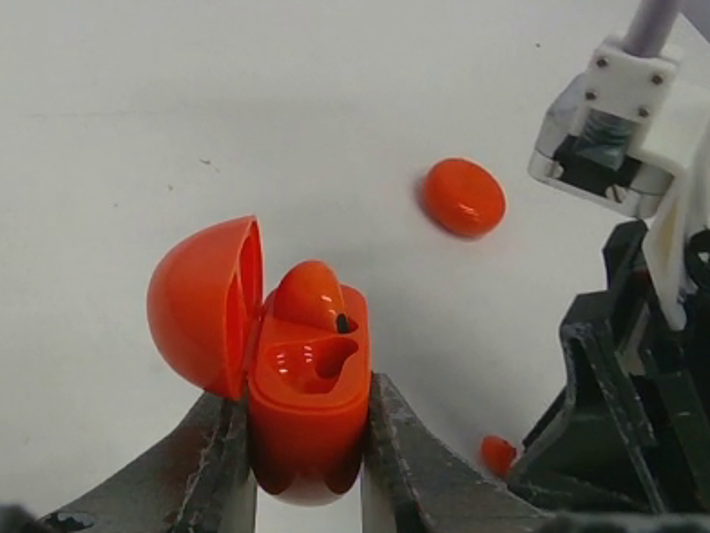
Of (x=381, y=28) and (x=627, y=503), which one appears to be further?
(x=381, y=28)

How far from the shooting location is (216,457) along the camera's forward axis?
0.094m

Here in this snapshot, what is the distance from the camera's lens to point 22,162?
0.306m

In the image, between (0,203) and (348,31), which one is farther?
(348,31)

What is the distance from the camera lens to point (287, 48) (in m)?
0.441

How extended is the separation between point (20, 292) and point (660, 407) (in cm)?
23.3

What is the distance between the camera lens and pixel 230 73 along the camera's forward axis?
0.403m

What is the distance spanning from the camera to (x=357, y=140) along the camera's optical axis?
1.368ft

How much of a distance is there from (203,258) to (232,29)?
339mm

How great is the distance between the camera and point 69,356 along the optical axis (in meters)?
0.263

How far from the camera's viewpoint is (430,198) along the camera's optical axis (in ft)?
1.307

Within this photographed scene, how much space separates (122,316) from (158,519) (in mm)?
224

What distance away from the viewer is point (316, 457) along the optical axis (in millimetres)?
114

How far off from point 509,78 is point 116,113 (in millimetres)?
305

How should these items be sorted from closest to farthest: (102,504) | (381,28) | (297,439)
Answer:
1. (102,504)
2. (297,439)
3. (381,28)

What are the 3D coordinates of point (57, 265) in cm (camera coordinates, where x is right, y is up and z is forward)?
(-12.2, 0.0, 28.3)

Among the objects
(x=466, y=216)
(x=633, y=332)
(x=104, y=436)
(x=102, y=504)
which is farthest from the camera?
(x=466, y=216)

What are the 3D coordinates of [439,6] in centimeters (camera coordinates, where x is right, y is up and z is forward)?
(6.3, 19.8, 55.6)

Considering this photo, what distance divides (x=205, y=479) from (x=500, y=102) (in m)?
0.463

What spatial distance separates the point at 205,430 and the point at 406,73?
0.410 meters

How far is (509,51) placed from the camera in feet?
1.847

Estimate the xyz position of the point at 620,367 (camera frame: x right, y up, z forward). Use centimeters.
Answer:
(8.1, -3.1, 22.1)

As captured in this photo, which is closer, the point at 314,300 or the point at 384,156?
the point at 314,300
